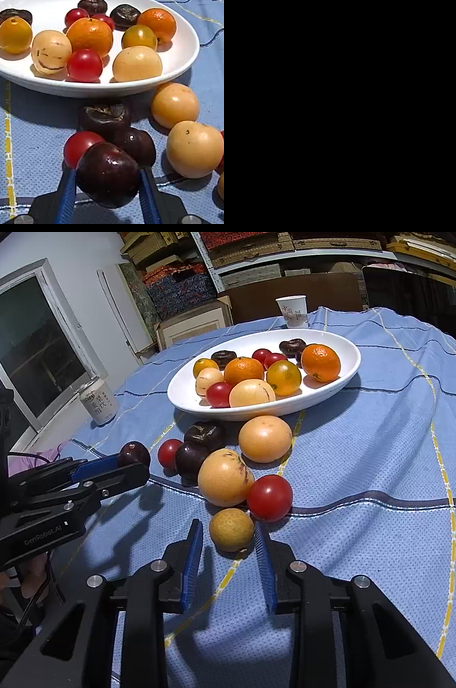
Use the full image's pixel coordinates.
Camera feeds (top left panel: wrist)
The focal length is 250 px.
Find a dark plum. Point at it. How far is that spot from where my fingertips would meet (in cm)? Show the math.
Where the fingertips would meet: at (105, 179), depth ≈ 13.1 cm
Dark plum: at (108, 179), depth ≈ 10.7 cm
Ahead = object depth - fingertip depth = 10.7 - 13.1 = -2.4 cm
Right of the fingertips ≈ 0.1 cm
Down from the fingertips ≈ -0.6 cm
Distance = √(ahead² + right² + down²) = √((-2.4)² + 0.1² + (-0.6)²) = 2.5 cm
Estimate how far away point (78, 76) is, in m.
0.205
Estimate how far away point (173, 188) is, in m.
0.164
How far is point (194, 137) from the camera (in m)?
0.153
